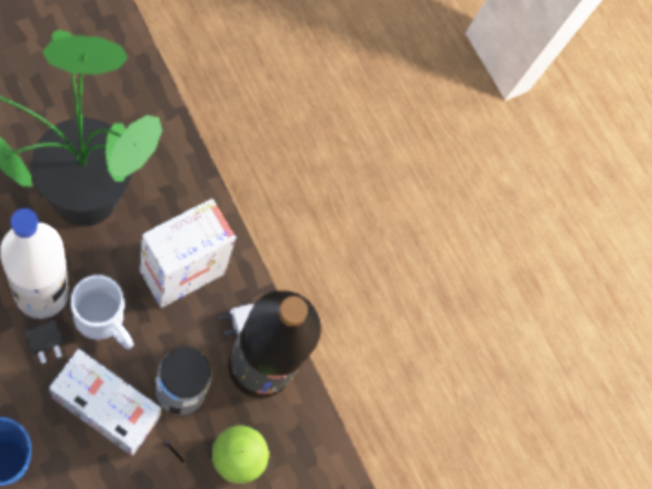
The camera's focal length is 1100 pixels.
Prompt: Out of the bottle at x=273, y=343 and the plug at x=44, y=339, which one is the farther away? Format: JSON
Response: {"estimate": "plug"}

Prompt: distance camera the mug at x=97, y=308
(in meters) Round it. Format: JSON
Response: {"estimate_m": 1.5}

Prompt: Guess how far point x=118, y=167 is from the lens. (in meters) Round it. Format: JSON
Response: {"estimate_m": 1.2}

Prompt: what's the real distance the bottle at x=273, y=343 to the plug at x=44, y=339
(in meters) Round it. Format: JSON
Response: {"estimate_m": 0.4}

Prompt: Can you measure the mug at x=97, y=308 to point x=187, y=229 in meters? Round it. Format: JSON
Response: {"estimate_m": 0.2}

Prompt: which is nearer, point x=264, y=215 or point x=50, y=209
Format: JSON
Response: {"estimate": "point x=50, y=209"}

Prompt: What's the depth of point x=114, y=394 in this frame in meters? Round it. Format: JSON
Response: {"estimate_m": 1.4}

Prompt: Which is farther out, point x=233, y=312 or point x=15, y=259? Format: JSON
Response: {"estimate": "point x=233, y=312"}

